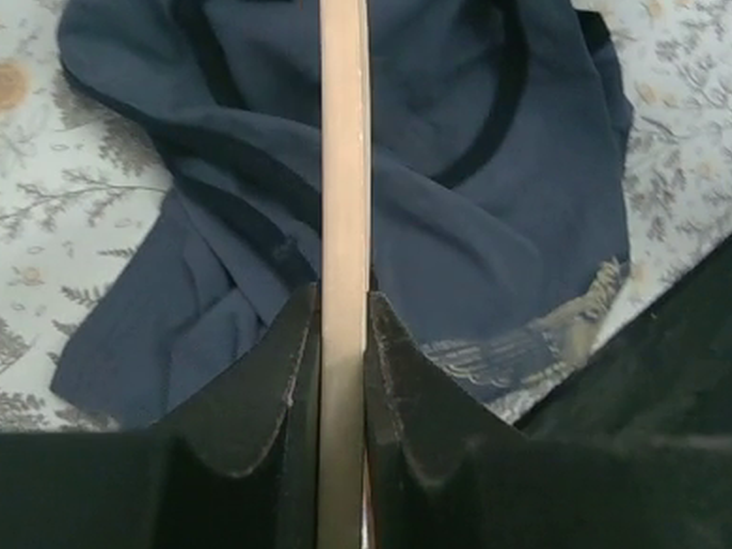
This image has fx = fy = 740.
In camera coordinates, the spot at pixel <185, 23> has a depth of 385 millimeters.
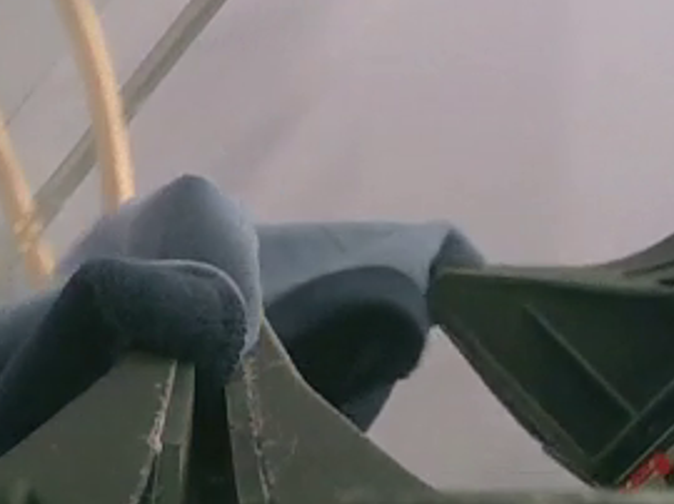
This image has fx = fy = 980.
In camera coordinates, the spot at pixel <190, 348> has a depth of 116 millimeters.
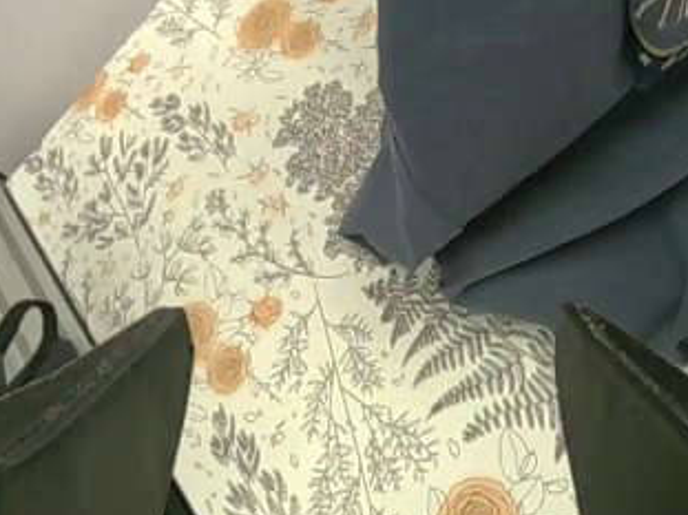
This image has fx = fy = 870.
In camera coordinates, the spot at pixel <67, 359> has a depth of 571 millimeters.
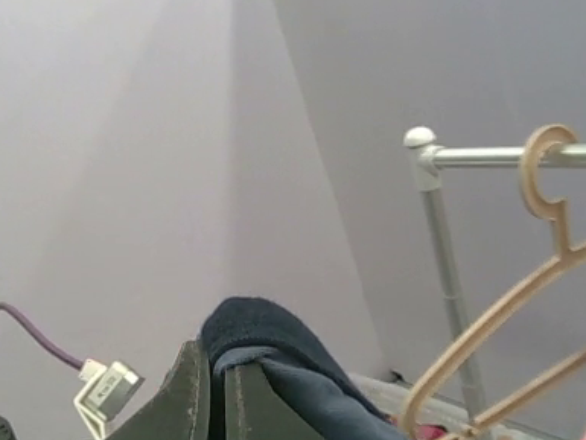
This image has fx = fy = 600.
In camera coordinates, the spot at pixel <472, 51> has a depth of 823 millimeters.
